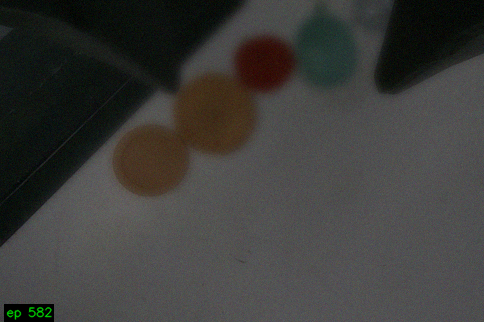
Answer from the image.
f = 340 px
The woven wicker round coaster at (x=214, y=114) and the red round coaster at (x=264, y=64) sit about 9.9 cm from each other.
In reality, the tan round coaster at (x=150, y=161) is 9.2 cm wide.
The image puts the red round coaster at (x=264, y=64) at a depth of 47.6 cm.
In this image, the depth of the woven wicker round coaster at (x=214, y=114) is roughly 45.4 cm.
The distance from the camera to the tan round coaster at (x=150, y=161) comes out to 43.3 cm.
